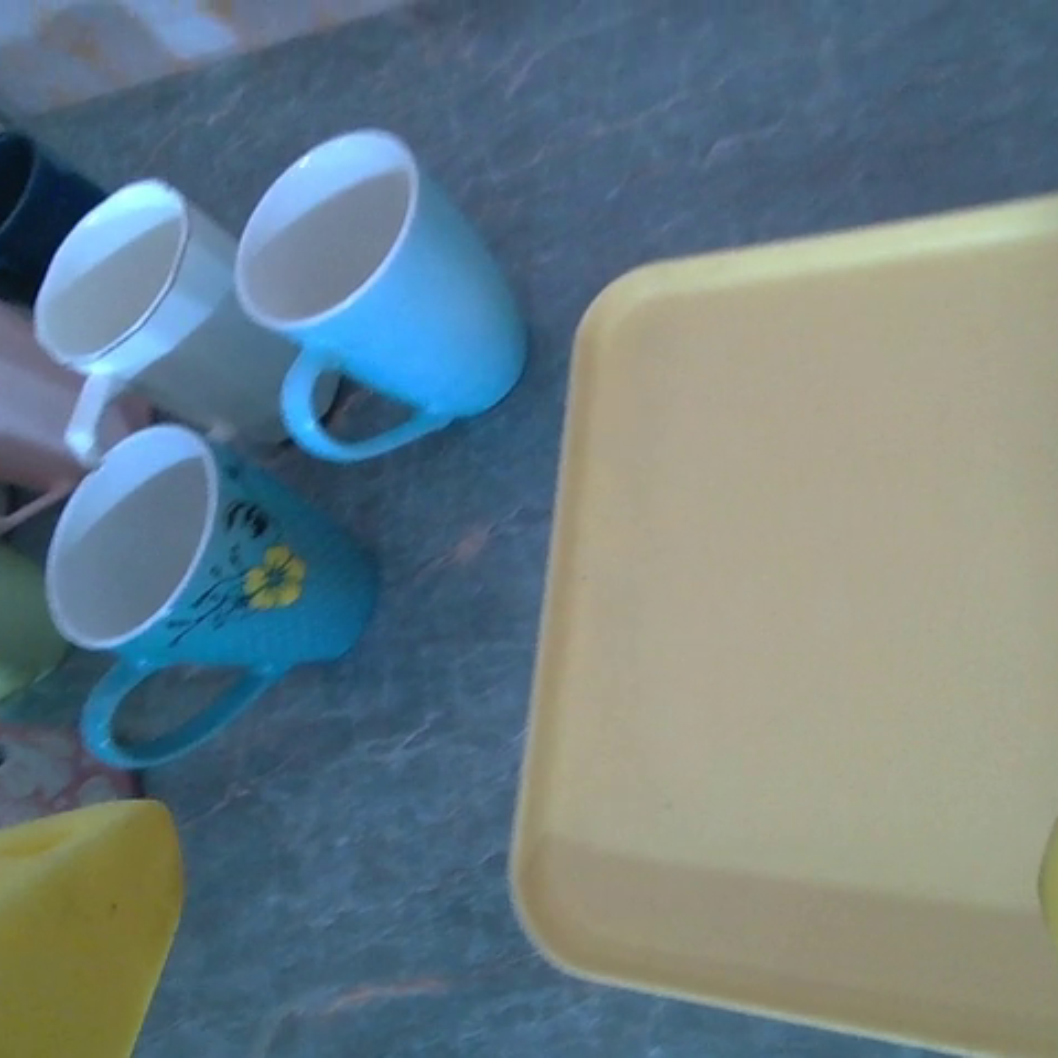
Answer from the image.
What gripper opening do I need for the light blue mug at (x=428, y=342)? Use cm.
Just about 8.4 centimetres.

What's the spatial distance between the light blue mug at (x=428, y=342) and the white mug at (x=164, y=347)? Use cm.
Close to 10.8 centimetres.

